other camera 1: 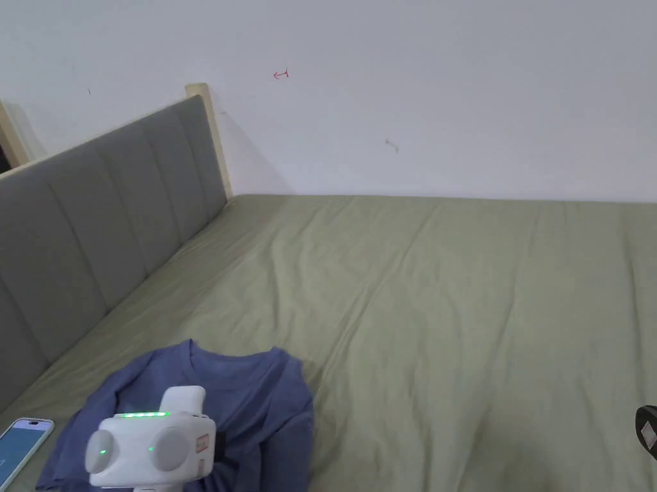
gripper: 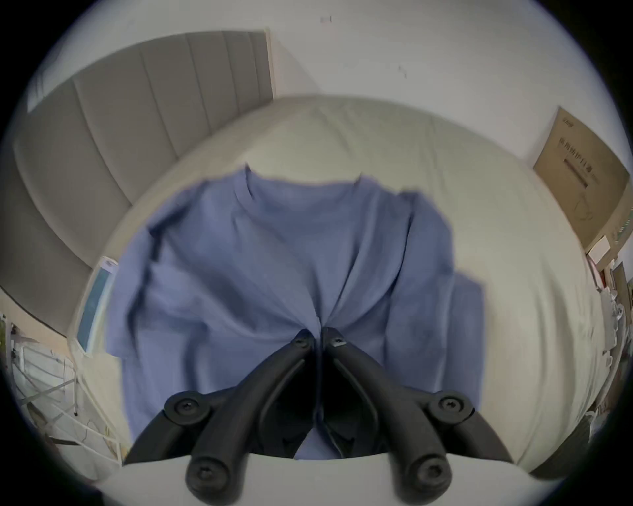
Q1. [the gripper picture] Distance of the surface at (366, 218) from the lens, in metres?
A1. 0.201 meters.

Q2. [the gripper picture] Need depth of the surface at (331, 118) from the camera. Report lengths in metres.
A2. 0.420 meters.

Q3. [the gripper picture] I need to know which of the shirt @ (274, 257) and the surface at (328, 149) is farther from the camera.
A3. The surface at (328, 149).

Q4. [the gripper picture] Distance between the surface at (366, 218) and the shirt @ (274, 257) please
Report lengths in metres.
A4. 0.108 meters.

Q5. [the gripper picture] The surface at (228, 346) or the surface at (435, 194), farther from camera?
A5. The surface at (435, 194).

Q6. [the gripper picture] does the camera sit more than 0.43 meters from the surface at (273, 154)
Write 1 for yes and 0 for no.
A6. 0

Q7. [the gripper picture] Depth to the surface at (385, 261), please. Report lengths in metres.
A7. 0.169 meters.

